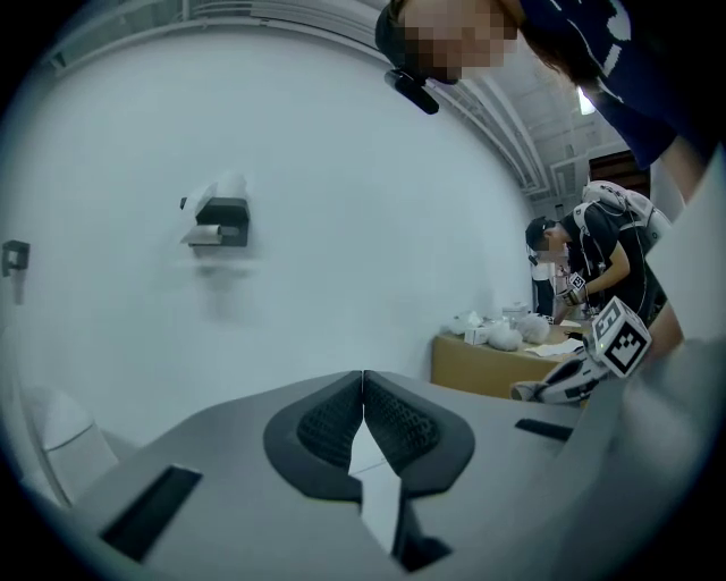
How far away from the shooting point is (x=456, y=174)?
91.7 cm

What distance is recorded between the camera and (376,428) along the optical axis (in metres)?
0.089

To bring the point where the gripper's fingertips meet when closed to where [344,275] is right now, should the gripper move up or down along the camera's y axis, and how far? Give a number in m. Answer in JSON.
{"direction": "up", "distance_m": 0.100}

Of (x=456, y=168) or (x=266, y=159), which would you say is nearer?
(x=266, y=159)

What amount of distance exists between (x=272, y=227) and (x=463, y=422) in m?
0.594

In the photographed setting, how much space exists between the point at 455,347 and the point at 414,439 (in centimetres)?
71.3

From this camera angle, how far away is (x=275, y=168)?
1.575ft

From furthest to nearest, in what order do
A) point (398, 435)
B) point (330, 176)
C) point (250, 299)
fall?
point (330, 176) > point (250, 299) > point (398, 435)

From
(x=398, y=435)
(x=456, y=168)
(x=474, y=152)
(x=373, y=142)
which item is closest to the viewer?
(x=398, y=435)

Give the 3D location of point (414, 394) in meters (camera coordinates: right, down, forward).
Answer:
(0.025, 0.053, 0.075)

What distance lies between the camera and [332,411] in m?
0.077

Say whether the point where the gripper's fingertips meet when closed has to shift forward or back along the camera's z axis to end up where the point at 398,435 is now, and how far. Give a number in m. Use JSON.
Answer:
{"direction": "back", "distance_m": 0.039}

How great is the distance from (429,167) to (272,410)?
110.6cm

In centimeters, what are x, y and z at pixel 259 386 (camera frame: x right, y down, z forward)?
(-33.1, 31.2, 45.5)

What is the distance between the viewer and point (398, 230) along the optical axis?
0.681 m

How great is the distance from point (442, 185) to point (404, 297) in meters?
0.693

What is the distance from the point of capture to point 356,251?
60.3 cm

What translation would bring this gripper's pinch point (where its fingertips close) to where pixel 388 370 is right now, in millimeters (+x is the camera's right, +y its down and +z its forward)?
(95, 280, 545)

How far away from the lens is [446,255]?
2.631ft

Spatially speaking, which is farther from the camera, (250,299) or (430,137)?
(430,137)

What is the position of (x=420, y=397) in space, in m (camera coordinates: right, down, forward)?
(0.027, 0.052, 0.072)

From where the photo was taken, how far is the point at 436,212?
2.565 feet

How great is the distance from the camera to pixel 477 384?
0.531 m

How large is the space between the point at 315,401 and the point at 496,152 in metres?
2.896

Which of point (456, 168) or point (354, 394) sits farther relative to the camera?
point (456, 168)

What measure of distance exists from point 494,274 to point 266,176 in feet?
4.552

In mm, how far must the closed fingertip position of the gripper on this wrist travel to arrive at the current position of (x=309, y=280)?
467
